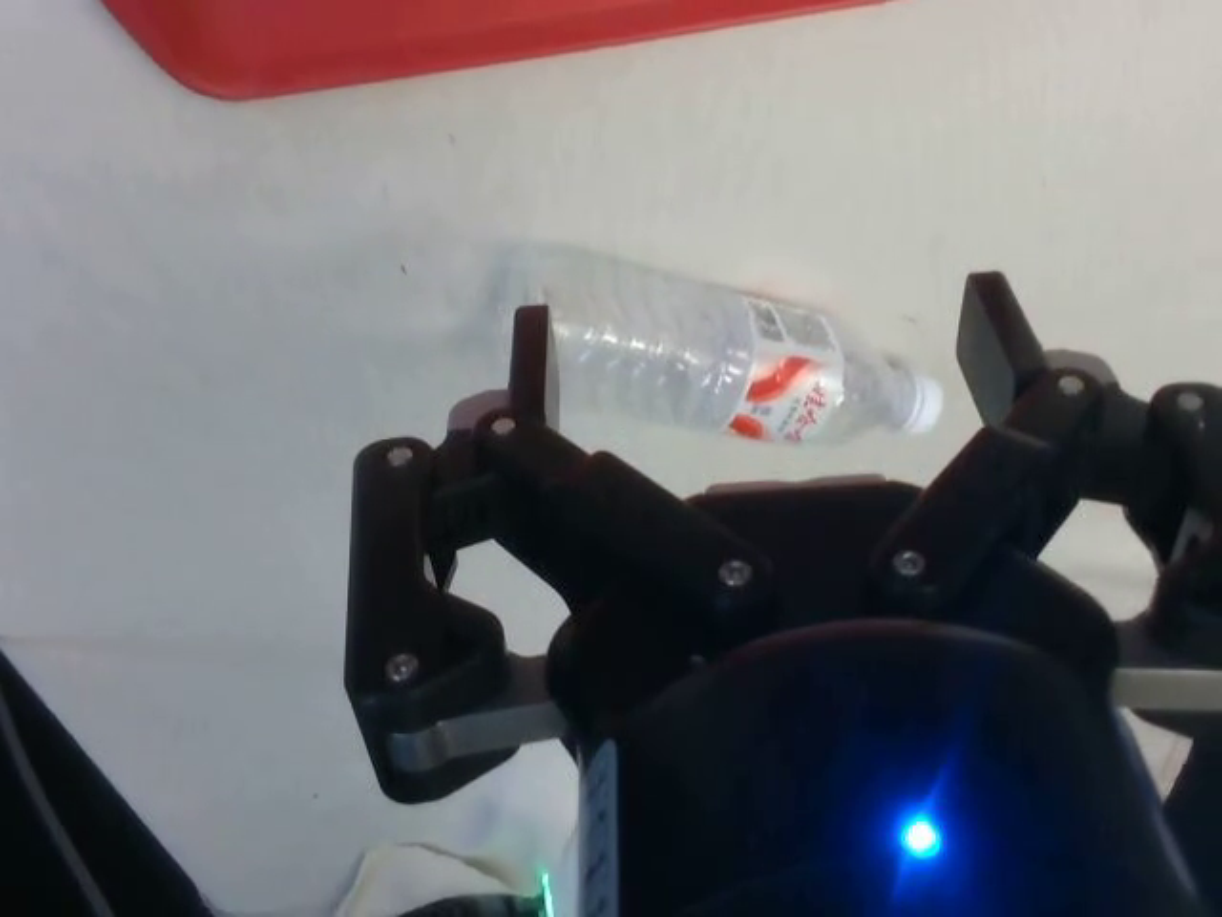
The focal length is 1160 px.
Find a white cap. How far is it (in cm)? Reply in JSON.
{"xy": [927, 392], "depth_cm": 58.3}
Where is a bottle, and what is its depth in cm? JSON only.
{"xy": [659, 348], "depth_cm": 51.5}
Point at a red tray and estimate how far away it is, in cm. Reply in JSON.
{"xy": [235, 48], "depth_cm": 44.7}
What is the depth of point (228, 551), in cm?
64.5
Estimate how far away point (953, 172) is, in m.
0.54
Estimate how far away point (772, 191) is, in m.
0.53
